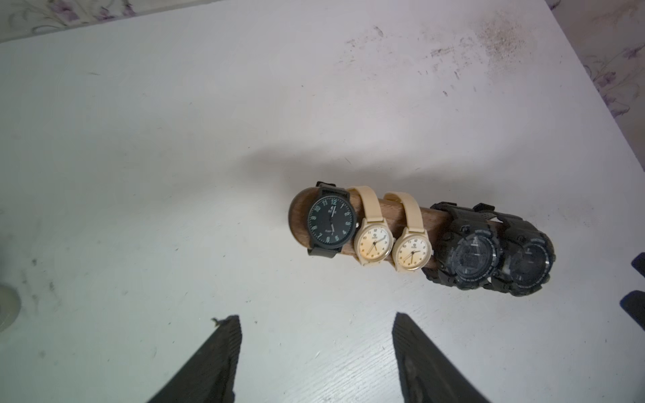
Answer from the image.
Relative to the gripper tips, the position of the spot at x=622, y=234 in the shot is higher.
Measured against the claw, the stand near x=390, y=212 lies right.
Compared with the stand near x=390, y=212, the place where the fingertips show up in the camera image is lower.
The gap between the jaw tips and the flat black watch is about 89 mm.
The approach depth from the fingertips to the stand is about 103 mm.
